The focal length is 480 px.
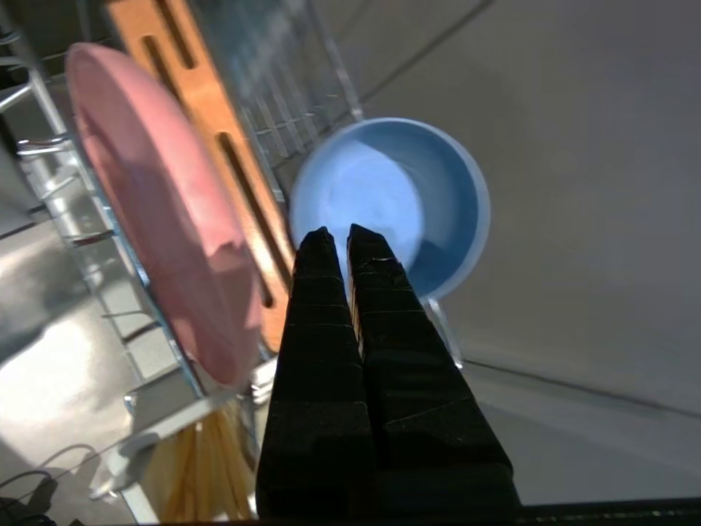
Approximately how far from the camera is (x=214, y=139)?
30.9 centimetres

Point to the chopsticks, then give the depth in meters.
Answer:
[204, 467], 0.276 meters

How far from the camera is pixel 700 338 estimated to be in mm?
321

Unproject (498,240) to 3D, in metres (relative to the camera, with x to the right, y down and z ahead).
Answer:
(0.132, -0.020, 0.444)

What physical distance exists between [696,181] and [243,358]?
266mm

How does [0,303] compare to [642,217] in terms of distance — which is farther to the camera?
[0,303]

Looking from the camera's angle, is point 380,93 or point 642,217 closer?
point 642,217

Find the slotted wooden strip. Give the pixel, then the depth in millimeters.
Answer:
(226, 153), 315 millimeters

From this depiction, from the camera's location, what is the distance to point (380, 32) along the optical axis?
1.476 feet

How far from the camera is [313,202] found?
12.52 inches

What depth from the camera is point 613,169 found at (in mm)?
320

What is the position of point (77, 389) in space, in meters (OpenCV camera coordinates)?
(-0.454, 0.210, 0.750)

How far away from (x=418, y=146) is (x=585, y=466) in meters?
0.362

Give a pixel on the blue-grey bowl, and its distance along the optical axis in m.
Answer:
(389, 200), 0.337 m

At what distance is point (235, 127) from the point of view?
31.0cm

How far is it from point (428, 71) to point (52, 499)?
33.48 inches

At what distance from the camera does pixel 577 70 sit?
0.311 meters

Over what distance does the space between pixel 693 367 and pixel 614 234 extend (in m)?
0.100

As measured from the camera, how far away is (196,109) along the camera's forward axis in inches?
11.99

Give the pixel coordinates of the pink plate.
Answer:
(161, 212)
